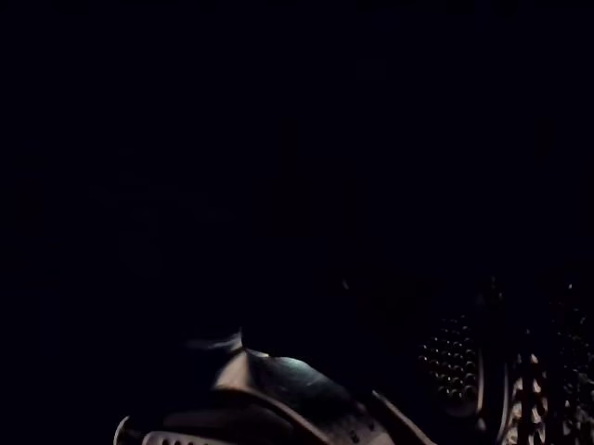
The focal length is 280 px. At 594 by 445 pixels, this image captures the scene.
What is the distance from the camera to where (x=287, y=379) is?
0.328ft

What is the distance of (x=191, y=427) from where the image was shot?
0.091 metres

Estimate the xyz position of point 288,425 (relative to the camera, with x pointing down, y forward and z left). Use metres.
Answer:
(0.062, 0.089, 0.005)

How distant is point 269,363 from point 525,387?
119mm

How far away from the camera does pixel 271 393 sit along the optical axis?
0.095 m

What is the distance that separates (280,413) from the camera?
9.1 cm

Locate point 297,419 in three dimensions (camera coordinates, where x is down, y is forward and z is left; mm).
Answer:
(61, 89, 2)

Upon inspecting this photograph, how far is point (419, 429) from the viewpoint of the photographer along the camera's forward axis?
103mm

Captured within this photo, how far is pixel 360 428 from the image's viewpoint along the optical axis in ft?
0.297

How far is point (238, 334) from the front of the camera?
13.8cm

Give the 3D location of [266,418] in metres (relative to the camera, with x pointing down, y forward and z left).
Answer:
(0.061, 0.090, 0.012)

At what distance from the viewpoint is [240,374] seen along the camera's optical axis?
103 mm

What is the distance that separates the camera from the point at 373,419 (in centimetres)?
9.3
